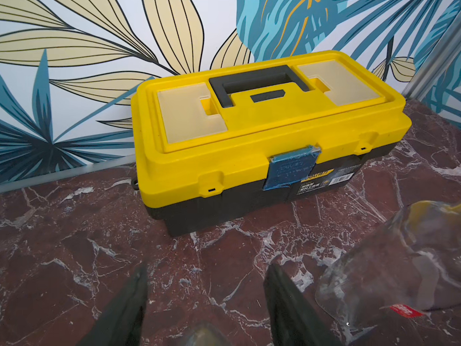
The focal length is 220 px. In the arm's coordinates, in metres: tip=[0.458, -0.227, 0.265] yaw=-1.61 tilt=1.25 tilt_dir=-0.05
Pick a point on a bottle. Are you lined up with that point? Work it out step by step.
Bottle: at (427, 250)
Where the gripper would land, going straight down: (199, 343)
Error right in the image: about 0.164 m
Error up in the image: about 0.032 m
Image right, in the arm's axes = (cos(yaw), sin(yaw)) = (cos(-1.61), sin(-1.61)) = (-0.039, -0.999)
Image up, in the arm's axes = (-sin(yaw), cos(yaw)) = (0.999, -0.039)
Move = error right * image right + error up * image up = 0.164 * (-0.039, -0.999) + 0.032 * (0.999, -0.039) = (0.026, -0.165) m
Goal = tip + move = (0.458, -0.227) + (0.026, -0.165) = (0.484, -0.392) m
Length of the move = sqrt(0.026^2 + (-0.165)^2) = 0.167 m
Lined up (within 0.02 m)? 0.167 >= 0.02, so no
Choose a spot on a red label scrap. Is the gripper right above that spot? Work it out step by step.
Red label scrap: at (404, 309)
Where the gripper would land, going straight down: (199, 343)
Error right in the image: about 0.176 m
Error up in the image: about 0.010 m
Image right, in the arm's axes = (cos(yaw), sin(yaw)) = (cos(-1.61), sin(-1.61)) = (-0.039, -0.999)
Image up, in the arm's axes = (-sin(yaw), cos(yaw)) = (0.999, -0.039)
Move = error right * image right + error up * image up = 0.176 * (-0.039, -0.999) + 0.010 * (0.999, -0.039) = (0.003, -0.176) m
Goal = tip + move = (0.458, -0.227) + (0.003, -0.176) = (0.461, -0.403) m
Length of the move = sqrt(0.003^2 + (-0.176)^2) = 0.176 m
Lined up (within 0.02 m)? 0.176 >= 0.02, so no
